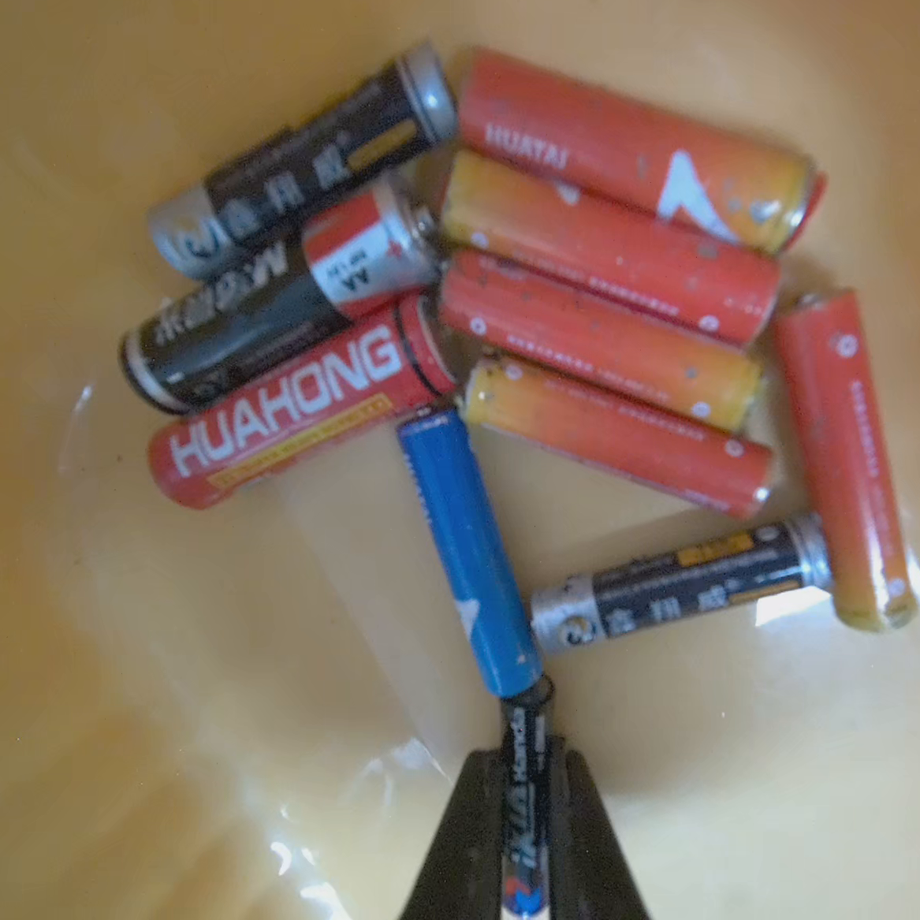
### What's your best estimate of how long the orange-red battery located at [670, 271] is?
1.6 inches

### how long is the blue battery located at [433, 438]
1.7 inches

